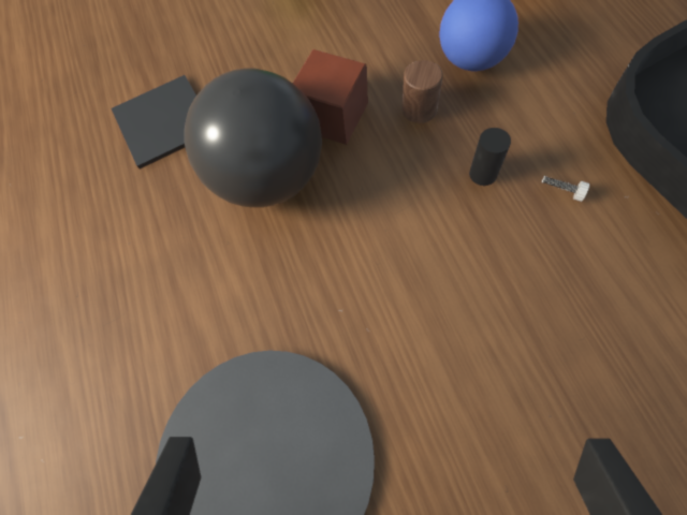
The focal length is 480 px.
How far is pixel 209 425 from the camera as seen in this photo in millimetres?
215

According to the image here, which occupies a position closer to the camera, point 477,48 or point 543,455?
point 543,455

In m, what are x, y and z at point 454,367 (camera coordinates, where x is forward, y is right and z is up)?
(0.222, 0.051, -0.051)

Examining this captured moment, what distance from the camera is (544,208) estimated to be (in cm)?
25.0

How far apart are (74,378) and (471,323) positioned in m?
0.192

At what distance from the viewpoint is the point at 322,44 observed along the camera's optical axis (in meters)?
0.307

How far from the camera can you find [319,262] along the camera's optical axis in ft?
0.812

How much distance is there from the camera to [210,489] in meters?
0.205

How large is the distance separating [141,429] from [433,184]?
0.619 ft

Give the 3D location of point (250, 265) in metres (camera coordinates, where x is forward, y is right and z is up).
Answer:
(0.249, -0.048, -0.004)

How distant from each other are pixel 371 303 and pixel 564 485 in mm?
112

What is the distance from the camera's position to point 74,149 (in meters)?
0.288

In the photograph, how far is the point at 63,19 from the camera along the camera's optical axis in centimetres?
33.4

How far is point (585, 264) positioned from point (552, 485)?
0.339ft

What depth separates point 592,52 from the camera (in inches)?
11.39

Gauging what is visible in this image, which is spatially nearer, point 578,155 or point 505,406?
point 505,406

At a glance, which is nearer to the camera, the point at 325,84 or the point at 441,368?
the point at 441,368
